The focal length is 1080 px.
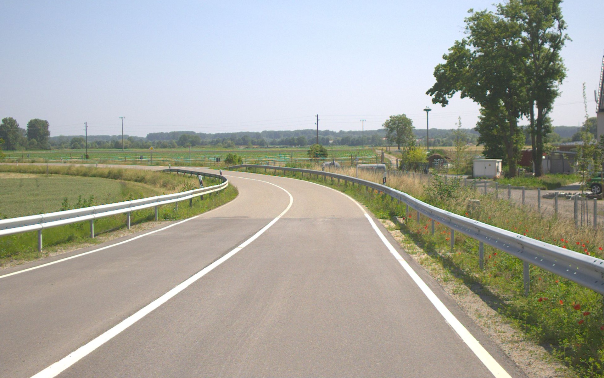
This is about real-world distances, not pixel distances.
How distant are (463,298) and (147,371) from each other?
635 cm

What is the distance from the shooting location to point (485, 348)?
31.6 feet

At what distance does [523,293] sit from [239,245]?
9.41 meters

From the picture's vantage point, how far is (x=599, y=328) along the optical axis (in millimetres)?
9245

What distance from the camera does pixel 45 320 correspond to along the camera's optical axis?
1108cm

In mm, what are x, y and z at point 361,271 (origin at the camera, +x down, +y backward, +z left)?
(1354, -17086, -977)

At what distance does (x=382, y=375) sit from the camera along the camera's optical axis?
821 centimetres

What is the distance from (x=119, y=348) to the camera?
9.41 meters

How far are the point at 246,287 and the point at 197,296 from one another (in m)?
1.12

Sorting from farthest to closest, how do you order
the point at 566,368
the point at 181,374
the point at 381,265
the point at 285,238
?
the point at 285,238 → the point at 381,265 → the point at 566,368 → the point at 181,374

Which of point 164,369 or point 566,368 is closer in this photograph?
point 164,369

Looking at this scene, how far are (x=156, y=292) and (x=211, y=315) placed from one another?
7.07ft

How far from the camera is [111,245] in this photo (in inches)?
920

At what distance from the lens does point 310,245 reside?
879 inches

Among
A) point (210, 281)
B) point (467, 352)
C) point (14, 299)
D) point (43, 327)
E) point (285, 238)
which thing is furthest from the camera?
point (285, 238)

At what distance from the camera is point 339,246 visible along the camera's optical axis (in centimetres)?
2242

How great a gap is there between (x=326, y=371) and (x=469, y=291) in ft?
20.9

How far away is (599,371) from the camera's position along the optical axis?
819cm

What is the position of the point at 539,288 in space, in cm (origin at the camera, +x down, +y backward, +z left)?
(112, -1177, -261)

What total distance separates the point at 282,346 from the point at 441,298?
431cm

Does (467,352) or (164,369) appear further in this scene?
(467,352)

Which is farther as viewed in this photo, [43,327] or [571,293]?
[571,293]

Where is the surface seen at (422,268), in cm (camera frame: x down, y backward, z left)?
(135, -1760, -200)
